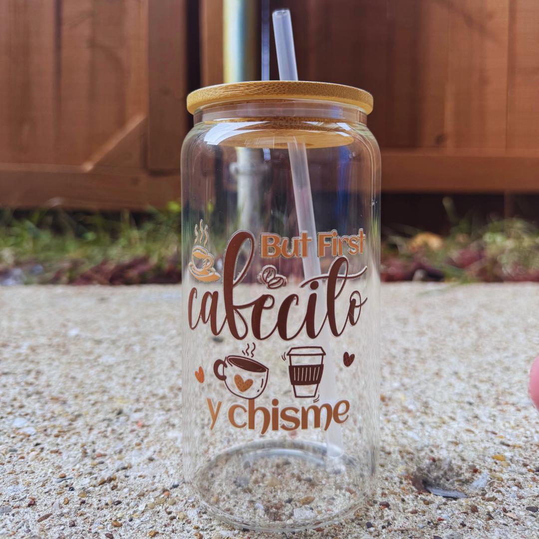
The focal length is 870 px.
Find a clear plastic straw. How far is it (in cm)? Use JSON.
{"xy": [305, 219], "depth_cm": 32.4}
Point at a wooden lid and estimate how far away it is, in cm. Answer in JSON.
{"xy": [279, 93], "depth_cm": 29.1}
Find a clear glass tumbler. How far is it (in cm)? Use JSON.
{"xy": [281, 304], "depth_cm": 31.5}
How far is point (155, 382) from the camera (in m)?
0.436
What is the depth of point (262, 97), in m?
0.293
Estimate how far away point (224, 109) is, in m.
0.306
